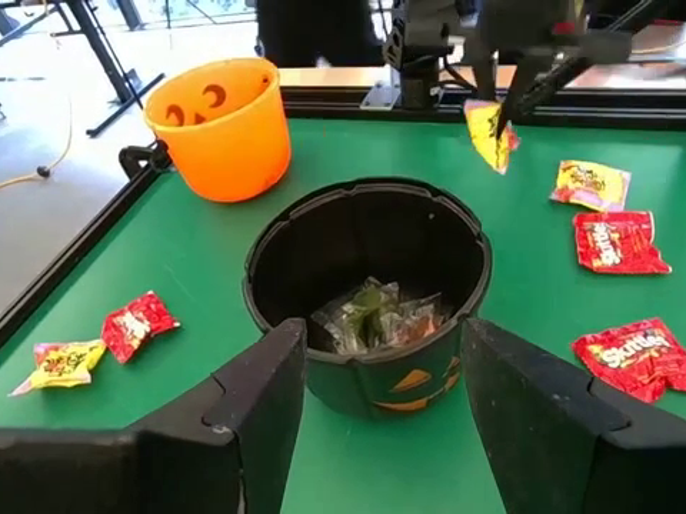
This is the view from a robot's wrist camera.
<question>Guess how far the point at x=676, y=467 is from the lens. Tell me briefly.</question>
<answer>Roughly 4 cm.</answer>
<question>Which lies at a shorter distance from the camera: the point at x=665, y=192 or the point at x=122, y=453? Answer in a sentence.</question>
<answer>The point at x=122, y=453 is closest.</answer>
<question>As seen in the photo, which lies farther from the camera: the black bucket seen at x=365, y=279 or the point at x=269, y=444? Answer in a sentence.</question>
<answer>The black bucket seen at x=365, y=279 is more distant.</answer>
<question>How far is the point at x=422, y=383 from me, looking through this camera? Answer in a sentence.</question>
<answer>It's about 31 cm away.</answer>
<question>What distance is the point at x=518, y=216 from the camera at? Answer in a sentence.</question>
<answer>The point at x=518, y=216 sits about 52 cm away.</answer>
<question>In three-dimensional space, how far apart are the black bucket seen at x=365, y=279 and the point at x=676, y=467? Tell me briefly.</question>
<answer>Around 41 cm, point to point.</answer>
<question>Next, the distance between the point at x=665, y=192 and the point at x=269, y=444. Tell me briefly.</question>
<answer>Straight line: 57 cm.</answer>
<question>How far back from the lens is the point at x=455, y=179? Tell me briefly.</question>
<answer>Looks like 58 cm.</answer>
